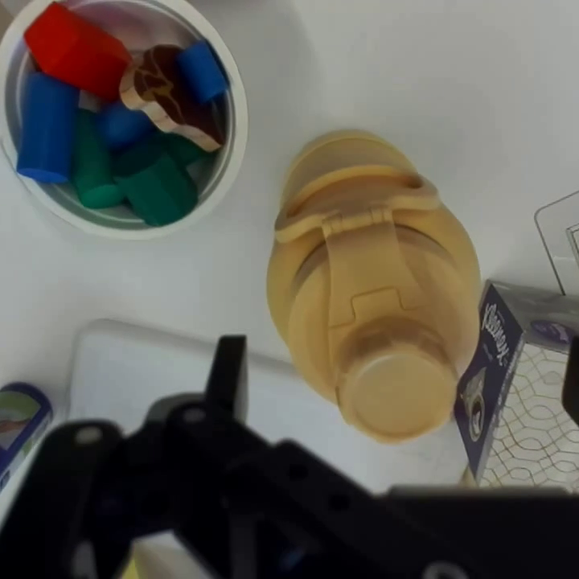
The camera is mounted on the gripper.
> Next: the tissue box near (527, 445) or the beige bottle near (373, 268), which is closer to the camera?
The beige bottle
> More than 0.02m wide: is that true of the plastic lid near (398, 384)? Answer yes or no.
Yes
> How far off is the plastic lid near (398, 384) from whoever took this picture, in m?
Approx. 0.172m
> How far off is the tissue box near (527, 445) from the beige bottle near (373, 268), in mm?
Approx. 239mm
